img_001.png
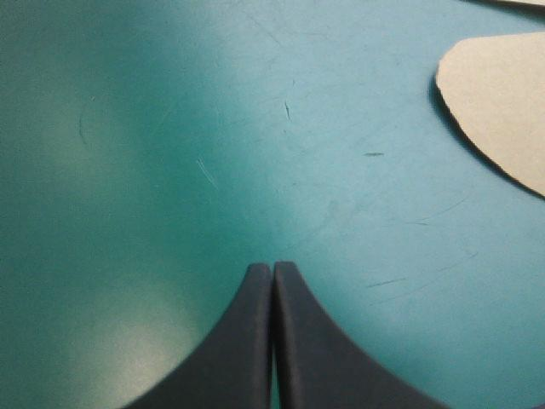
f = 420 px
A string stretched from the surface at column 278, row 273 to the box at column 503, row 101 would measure 15.6 cm.
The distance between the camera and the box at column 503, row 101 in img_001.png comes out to 20.1 cm.
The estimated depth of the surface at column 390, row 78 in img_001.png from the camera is 21.1 cm.
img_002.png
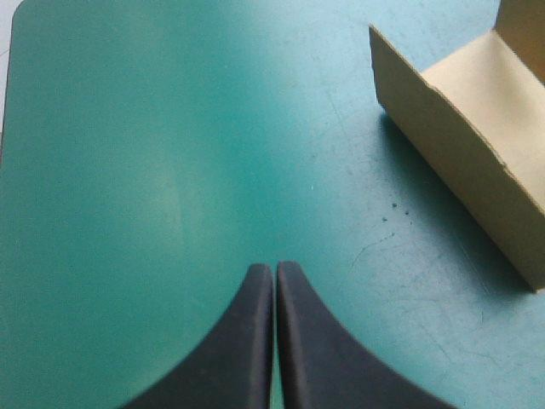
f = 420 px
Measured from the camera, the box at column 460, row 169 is 26.2 cm away.
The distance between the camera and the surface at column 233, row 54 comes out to 41.5 cm.
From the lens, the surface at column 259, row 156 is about 36.1 cm away.
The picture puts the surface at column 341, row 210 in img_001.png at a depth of 19.5 cm.
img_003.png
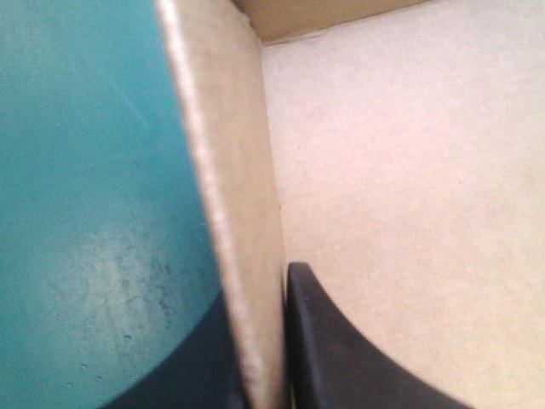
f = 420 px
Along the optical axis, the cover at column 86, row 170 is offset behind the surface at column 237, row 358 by 15.3 cm.
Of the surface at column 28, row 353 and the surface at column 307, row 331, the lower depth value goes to the surface at column 307, row 331.
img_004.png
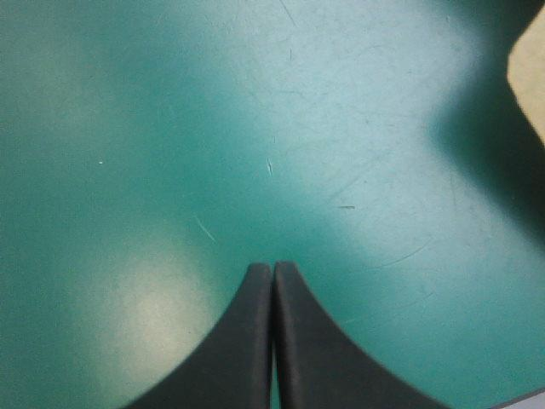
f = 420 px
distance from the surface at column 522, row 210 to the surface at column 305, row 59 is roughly 14.4 cm
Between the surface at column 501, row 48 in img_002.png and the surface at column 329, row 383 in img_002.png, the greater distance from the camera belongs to the surface at column 501, row 48 in img_002.png.
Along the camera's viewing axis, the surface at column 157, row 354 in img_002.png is 31.4 cm out.
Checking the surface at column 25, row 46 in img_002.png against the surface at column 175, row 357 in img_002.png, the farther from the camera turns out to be the surface at column 25, row 46 in img_002.png.
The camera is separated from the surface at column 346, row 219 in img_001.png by 19.3 cm.
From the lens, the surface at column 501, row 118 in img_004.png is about 23.0 cm away.
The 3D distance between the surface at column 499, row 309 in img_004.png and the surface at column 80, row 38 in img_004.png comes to 28.8 cm.
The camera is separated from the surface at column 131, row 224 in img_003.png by 22.6 cm.
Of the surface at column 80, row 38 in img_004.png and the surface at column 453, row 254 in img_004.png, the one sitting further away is the surface at column 80, row 38 in img_004.png.
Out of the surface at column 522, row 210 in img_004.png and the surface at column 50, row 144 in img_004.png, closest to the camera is the surface at column 522, row 210 in img_004.png.
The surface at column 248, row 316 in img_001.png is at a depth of 8.7 cm.
